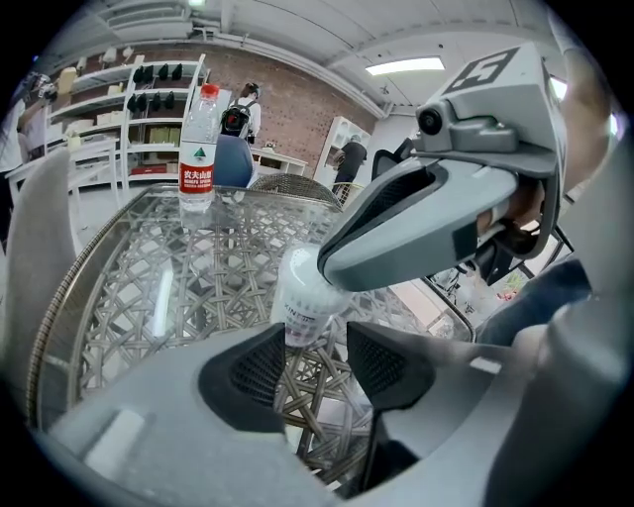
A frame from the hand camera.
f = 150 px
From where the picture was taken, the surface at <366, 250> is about 3.3in away.
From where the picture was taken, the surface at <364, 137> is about 122.5in away.
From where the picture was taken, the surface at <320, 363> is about 4.9in away.
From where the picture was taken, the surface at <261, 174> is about 112.4in away.
